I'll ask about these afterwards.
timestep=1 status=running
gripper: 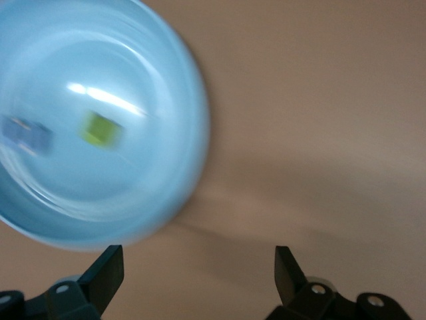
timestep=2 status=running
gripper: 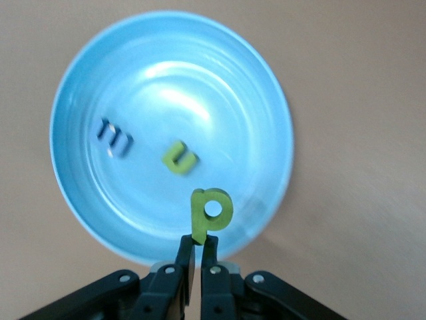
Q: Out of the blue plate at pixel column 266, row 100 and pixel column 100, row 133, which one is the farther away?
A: Pixel column 100, row 133.
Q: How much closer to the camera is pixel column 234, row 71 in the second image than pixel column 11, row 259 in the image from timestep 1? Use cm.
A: 3.6 cm.
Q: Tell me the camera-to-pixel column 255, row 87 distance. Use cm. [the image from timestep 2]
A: Approximately 19.5 cm.
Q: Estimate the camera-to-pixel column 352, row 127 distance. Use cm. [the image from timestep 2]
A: Approximately 20.1 cm.
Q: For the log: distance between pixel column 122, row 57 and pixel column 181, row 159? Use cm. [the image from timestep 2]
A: Approximately 9.7 cm.
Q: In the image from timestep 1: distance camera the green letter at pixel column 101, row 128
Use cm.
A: Approximately 20.9 cm.
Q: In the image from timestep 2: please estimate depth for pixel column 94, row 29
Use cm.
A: Approximately 22.8 cm.
